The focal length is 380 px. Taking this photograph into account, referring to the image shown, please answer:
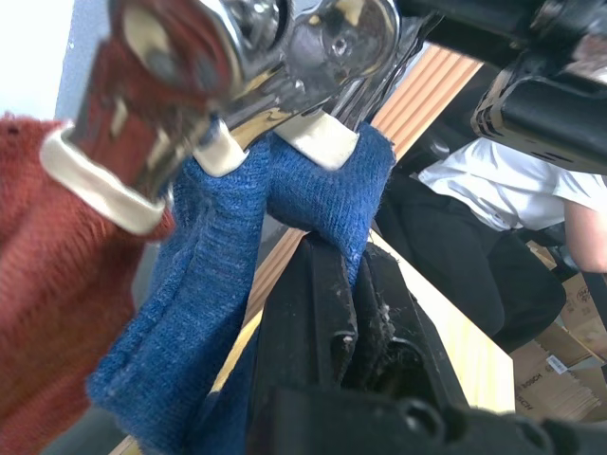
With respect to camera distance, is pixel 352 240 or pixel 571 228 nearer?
pixel 352 240

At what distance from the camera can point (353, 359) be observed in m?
0.068

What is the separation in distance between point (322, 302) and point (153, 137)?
4.5cm

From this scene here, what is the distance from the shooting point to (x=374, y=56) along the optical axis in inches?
3.10

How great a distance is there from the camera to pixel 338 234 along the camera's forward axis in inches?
3.29

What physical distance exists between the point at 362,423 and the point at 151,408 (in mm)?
50

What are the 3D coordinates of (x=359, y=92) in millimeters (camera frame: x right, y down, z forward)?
(14, -33, 91)

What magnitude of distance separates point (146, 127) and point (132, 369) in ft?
0.164

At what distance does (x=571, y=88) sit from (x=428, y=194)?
87.3 centimetres

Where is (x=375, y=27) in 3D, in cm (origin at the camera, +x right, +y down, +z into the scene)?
(1.4, -4.0, 7.4)

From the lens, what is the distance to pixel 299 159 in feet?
0.284

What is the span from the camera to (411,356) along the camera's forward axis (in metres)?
0.062

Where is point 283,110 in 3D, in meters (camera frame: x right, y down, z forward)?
(-0.005, -0.025, 0.080)

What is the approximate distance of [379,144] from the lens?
3.79 inches

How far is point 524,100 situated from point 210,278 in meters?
0.080

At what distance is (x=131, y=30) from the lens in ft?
0.217

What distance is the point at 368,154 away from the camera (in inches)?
3.64

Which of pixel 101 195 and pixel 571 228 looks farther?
pixel 571 228

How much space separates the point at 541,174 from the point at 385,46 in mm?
957

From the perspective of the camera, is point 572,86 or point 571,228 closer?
point 572,86

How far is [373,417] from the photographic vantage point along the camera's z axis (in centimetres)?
5.2
